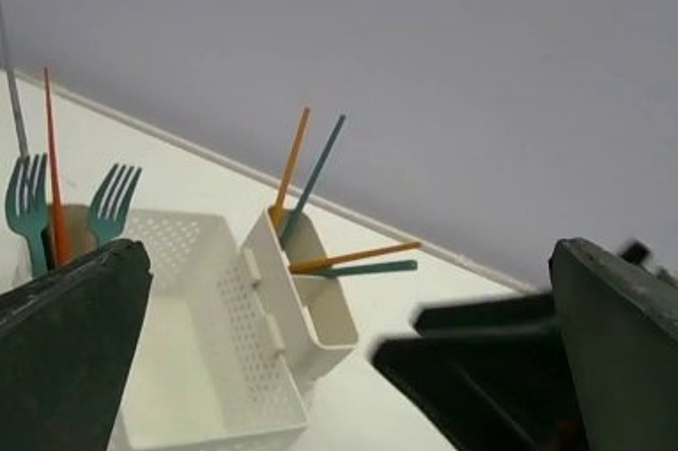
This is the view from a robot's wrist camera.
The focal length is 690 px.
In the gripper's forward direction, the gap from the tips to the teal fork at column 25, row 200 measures 0.136m.
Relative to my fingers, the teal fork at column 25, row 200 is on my left.
